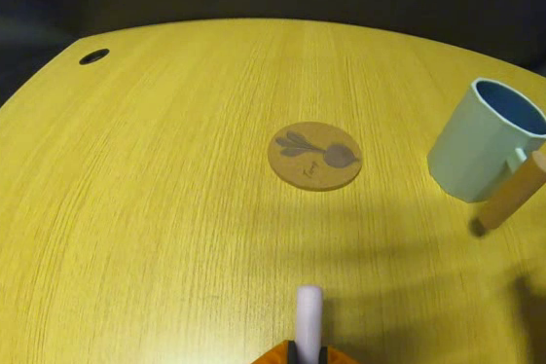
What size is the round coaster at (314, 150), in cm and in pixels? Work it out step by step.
True size: about 6.9 cm
Edge pixels: (268, 156), (359, 156)
Size in the image = 359 - 268 = 91 px
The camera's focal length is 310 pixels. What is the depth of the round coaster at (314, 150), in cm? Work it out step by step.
Distance from the camera = focal length * true size / size in the image = 310 * 6.9 / 91 = 23.5 cm
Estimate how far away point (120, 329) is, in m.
0.145
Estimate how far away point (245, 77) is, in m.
0.276
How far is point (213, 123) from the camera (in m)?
0.235
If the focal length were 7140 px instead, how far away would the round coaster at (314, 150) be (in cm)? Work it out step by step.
Distance from the camera = focal length * true size / size in the image = 7140 * 6.9 / 91 = 541.4 cm
